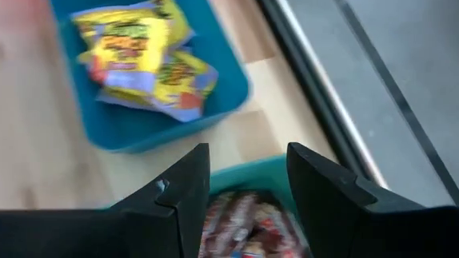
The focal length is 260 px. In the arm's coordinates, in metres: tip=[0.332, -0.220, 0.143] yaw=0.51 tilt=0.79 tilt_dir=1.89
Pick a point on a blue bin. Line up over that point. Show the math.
Blue bin: pixel (124, 129)
Where the gripper would land: (222, 186)
Offset right in the image ≈ -0.085 m
Offset up in the image ≈ 0.055 m
Image right, in the arm's axes = (cos(yaw), sin(yaw)) = (cos(0.51), sin(0.51)) = (0.873, 0.488)
Image up, in the arm's axes = (-sin(yaw), cos(yaw)) = (-0.488, 0.873)
Move = offset right * image right + offset up * image up = -0.085 * (0.873, 0.488) + 0.055 * (-0.488, 0.873) = (-0.101, 0.007) m
Goal = tip + move = (0.332, -0.220) + (-0.101, 0.007) = (0.231, -0.213) m
Length of the move = sqrt((-0.101)^2 + 0.007^2) = 0.101 m
Lined up to begin with (within 0.02 m)? 0.101 >= 0.02, so no
